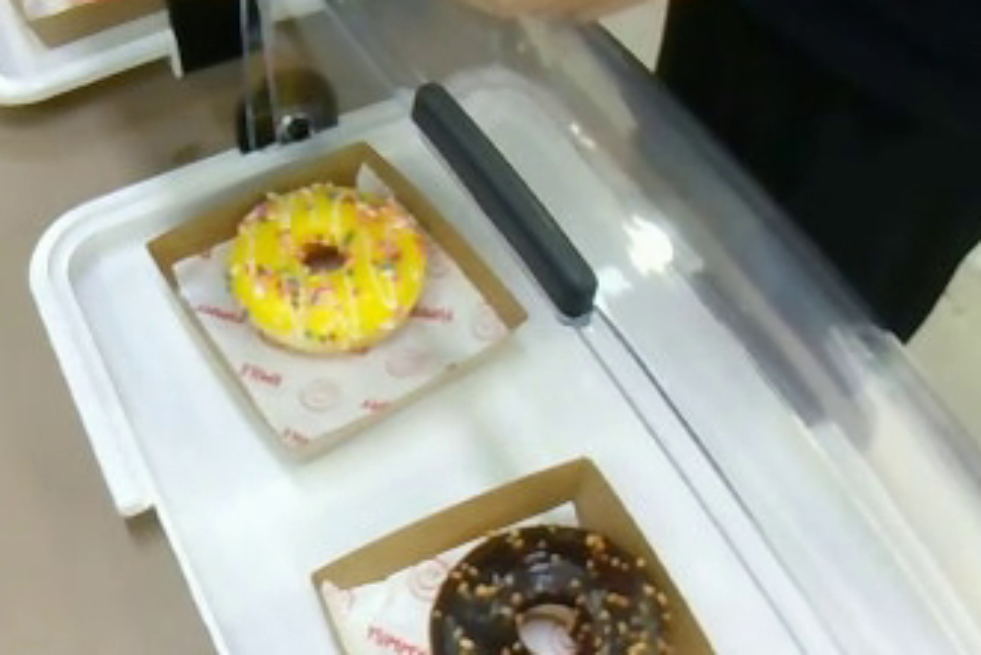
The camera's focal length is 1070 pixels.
Q: When the yellow sprinkled donut located at 327,259 is pulled away from the chocolate donut located at 552,570, which side of the yellow sprinkled donut located at 327,259 goes first, right or left?
A: left
Q: After mirroring the image top-to-bottom, which would appear higher, the chocolate donut located at 552,570 or the yellow sprinkled donut located at 327,259?
A: the chocolate donut
Q: If the photo were rotated 180 degrees, would the chocolate donut located at 552,570 be to the right or left of the yellow sprinkled donut located at 327,259?
A: left
Q: If a loop walks image rows from top to bottom, which of the chocolate donut located at 552,570 or the yellow sprinkled donut located at 327,259 does it hit first?
A: the yellow sprinkled donut
